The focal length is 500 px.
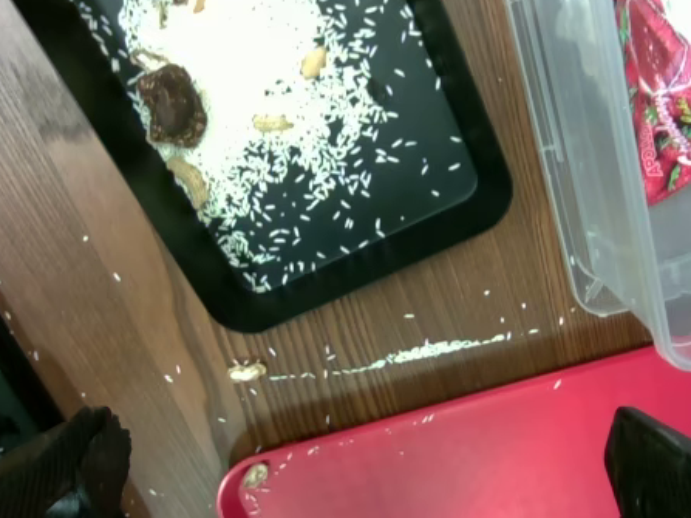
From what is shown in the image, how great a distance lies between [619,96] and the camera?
19.7 centimetres

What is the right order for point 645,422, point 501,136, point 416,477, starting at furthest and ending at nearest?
1. point 416,477
2. point 501,136
3. point 645,422

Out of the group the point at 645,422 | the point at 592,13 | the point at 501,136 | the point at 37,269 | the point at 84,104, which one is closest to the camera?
the point at 645,422

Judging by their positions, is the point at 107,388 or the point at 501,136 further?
the point at 107,388

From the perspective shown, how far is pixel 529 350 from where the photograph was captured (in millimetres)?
341

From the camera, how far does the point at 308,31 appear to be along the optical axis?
28.0 centimetres

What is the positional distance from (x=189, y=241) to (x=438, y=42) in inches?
7.37

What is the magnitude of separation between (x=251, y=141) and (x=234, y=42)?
5.5 cm

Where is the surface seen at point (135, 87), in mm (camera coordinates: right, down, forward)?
(-121, -99, 292)

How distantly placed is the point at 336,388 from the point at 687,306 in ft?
0.77

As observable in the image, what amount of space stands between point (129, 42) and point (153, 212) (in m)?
0.10

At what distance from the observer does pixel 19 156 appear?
0.31 meters

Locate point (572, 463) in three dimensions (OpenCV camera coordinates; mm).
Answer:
(171, 153, 368)

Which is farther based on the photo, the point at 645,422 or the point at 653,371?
the point at 653,371

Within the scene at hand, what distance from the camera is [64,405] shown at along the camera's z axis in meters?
0.36

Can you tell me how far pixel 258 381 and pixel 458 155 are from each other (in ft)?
0.66

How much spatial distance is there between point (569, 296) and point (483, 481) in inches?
6.21

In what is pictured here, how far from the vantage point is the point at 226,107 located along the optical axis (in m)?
0.29

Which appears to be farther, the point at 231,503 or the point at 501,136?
the point at 231,503

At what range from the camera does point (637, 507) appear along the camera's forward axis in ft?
0.27

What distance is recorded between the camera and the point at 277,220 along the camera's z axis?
31.6 centimetres

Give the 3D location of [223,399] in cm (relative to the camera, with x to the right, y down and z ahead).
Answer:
(-8.6, 9.9, 35.9)

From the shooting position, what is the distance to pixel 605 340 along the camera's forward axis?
13.31 inches
